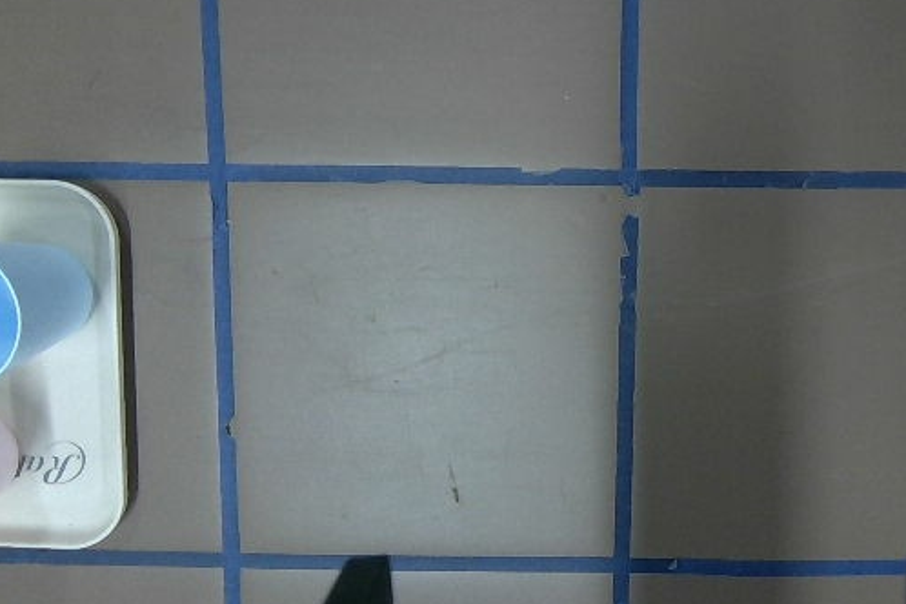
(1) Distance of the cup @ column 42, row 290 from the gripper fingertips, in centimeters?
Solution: roughly 40.8 centimeters
